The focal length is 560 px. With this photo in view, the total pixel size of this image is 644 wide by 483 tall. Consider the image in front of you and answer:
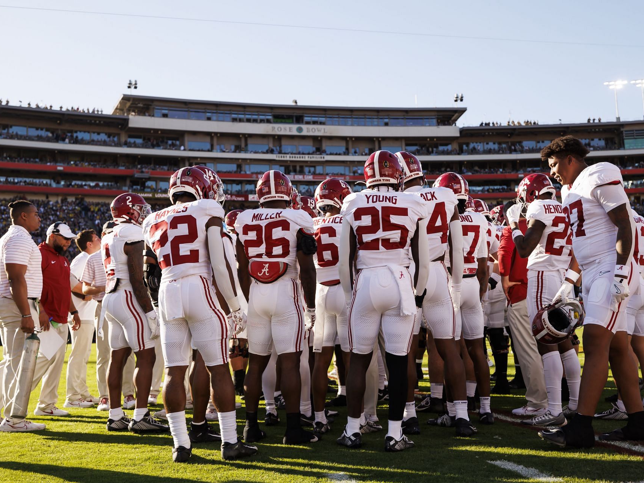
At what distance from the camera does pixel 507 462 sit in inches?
161

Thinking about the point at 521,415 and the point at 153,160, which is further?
the point at 153,160

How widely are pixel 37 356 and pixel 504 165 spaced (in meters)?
55.8

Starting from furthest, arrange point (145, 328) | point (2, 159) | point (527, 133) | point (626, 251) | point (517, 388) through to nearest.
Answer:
point (527, 133) > point (2, 159) > point (517, 388) > point (145, 328) > point (626, 251)

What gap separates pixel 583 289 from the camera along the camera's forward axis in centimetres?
473

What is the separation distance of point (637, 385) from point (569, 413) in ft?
4.71

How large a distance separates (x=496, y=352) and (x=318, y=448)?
165 inches

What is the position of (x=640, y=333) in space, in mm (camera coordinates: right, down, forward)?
(3400, 982, 5960)

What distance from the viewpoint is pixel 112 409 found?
5787 millimetres

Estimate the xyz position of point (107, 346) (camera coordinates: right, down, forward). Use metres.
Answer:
(-2.78, 1.37, 7.22)

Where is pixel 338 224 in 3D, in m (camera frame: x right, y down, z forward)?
(0.18, -0.18, 5.94)

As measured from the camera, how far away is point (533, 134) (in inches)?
2261

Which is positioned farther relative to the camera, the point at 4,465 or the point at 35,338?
the point at 35,338

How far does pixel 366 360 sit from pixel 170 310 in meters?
1.71

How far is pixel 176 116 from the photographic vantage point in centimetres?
5417

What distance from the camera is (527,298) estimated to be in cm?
603

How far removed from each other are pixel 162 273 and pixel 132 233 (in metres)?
1.24

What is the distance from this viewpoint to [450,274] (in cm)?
597

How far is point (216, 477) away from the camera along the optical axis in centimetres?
395

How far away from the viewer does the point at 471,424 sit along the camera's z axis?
522cm

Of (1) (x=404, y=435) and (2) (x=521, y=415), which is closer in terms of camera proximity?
(1) (x=404, y=435)

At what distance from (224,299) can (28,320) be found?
2362mm

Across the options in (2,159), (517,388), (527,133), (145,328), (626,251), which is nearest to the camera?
(626,251)
